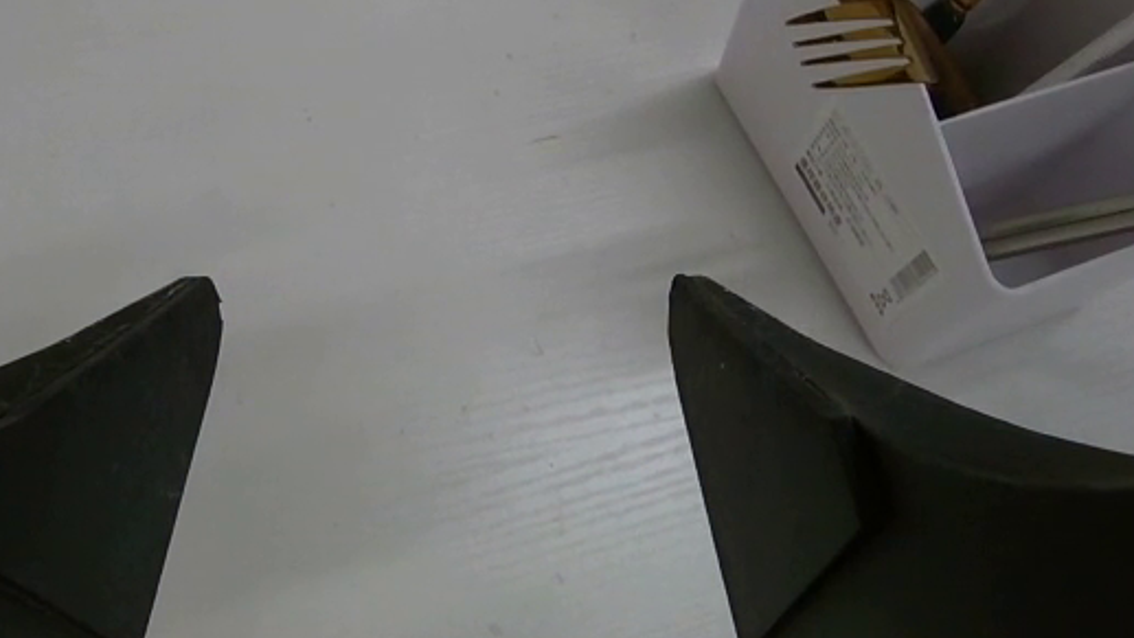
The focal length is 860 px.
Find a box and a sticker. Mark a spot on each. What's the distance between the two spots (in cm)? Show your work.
Box: pixel (891, 189), depth ≈ 26.6 cm
Sticker: pixel (891, 264), depth ≈ 27.8 cm
Offset across the image ≈ 2.5 cm
Depth offset = 27.8 - 26.6 = 1.2 cm
Straight-line distance = √(offset across the image² + depth offset²) = √(2.5² + 1.2²) = 2.8 cm
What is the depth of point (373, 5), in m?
0.378
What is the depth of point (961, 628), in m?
0.062
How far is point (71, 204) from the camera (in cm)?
32.6
